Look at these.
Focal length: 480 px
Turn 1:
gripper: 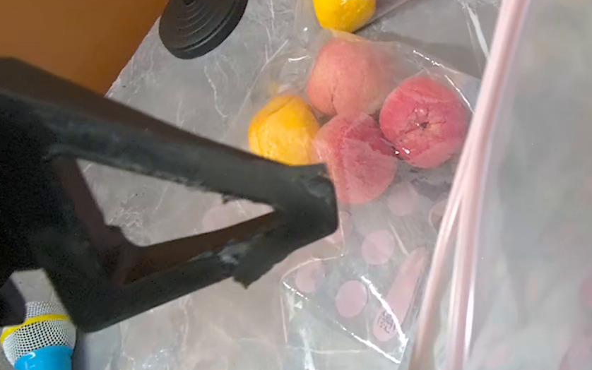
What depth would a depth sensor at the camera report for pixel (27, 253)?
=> 13.6 centimeters
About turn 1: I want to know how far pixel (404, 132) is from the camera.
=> 32.5 centimeters
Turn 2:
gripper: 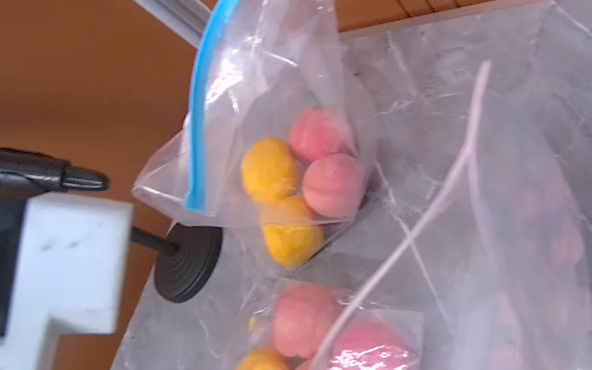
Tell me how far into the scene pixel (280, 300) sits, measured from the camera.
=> 43.9 centimeters
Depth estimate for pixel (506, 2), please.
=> 47.5 centimeters
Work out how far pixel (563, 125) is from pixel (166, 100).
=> 59.4 centimeters
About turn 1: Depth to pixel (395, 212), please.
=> 35.8 centimeters
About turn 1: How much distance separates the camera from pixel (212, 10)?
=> 58.6 centimeters
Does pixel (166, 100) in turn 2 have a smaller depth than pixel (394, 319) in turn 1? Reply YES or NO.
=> NO
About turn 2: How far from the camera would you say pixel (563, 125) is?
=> 36.7 centimeters
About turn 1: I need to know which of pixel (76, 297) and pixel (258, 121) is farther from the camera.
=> pixel (258, 121)
